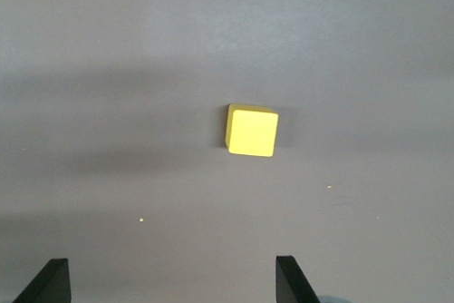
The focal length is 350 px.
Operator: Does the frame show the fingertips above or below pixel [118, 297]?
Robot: above
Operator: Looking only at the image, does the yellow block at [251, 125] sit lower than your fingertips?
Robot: no
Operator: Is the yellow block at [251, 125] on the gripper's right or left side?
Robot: right
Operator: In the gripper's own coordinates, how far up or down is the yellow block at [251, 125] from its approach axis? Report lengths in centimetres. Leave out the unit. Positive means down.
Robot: -4.5
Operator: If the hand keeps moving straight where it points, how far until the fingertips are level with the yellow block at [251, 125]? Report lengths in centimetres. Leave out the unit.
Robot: 22.4
